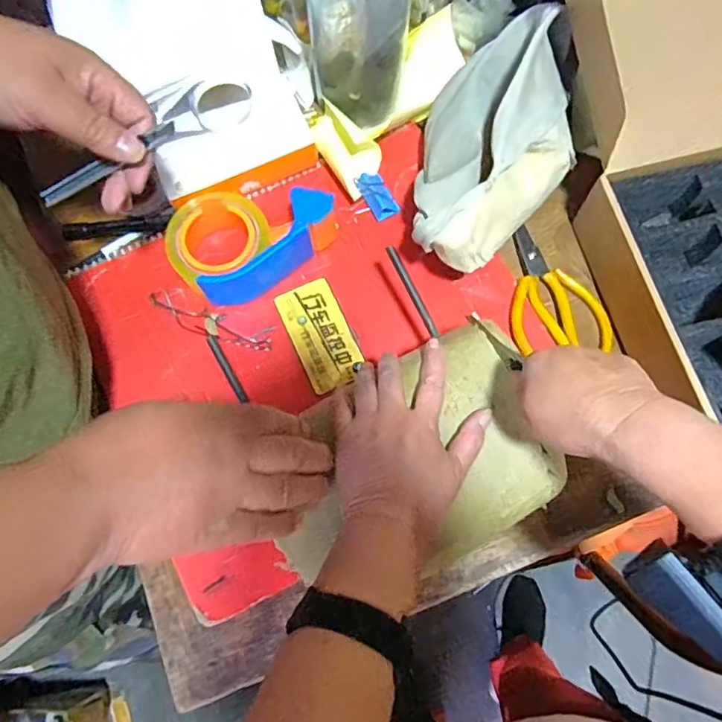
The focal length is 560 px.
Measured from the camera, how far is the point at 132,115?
15.68 inches

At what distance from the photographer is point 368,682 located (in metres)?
0.297

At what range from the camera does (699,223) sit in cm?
53.3

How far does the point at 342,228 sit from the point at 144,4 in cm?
29.6

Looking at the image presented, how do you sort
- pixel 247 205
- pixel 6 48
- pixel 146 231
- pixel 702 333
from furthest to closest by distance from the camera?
1. pixel 146 231
2. pixel 247 205
3. pixel 702 333
4. pixel 6 48

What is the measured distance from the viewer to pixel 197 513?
32.4cm

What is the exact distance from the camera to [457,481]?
398 millimetres

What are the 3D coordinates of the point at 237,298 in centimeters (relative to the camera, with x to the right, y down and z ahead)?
(-12.3, -6.2, 55.7)

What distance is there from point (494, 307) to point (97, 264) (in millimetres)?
413

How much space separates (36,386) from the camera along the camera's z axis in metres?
0.373

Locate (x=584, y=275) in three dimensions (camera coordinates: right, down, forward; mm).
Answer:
(233, -89, 586)

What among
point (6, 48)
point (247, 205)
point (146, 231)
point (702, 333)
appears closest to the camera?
point (6, 48)

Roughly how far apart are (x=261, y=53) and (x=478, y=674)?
43.50 inches

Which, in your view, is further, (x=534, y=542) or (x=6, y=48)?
(x=534, y=542)

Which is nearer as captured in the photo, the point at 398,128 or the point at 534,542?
the point at 534,542

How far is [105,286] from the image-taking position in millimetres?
570

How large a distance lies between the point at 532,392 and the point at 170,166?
0.421 meters

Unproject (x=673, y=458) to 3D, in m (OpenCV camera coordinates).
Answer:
(0.157, 0.049, 0.281)

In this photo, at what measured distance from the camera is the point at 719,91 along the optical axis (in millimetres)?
591

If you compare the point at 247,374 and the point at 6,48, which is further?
the point at 247,374

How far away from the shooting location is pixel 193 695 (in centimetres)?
48.8

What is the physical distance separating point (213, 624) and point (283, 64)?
588mm

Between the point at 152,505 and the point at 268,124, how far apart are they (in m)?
0.415
